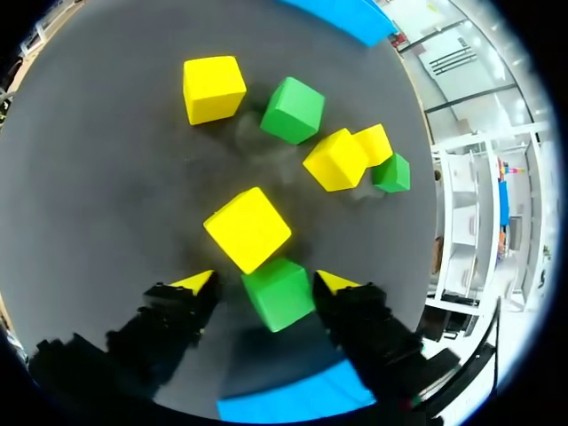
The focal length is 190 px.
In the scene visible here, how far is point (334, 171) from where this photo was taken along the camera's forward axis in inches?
4.40

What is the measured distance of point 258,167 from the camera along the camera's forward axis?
0.373 feet

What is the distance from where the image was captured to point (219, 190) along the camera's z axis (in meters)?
0.104

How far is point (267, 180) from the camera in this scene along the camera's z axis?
0.115 metres

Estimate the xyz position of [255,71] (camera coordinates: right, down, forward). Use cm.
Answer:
(-1.4, -10.4, 11.5)

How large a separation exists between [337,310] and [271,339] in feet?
0.233

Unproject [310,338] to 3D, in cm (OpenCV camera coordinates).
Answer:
(3.0, 10.8, 12.5)

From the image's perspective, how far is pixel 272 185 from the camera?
117mm

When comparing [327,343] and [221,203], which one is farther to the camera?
[327,343]

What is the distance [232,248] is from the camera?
0.077 metres

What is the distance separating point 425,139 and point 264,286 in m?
0.322

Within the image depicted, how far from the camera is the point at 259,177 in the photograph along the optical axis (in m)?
0.114

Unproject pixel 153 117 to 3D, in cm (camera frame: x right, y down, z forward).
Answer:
(-7.4, -5.6, 9.0)

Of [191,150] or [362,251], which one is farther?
[362,251]

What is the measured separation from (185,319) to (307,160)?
0.379 feet

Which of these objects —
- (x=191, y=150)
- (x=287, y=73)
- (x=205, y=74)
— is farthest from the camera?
(x=287, y=73)

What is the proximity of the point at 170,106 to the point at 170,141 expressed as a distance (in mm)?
25

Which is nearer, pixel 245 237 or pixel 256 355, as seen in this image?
pixel 245 237

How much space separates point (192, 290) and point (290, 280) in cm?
4.8

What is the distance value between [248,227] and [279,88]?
3.67 inches

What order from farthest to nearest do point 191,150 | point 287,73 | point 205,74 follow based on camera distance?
point 287,73, point 191,150, point 205,74

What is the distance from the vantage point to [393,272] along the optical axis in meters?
0.164

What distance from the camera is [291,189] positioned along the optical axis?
0.397 ft
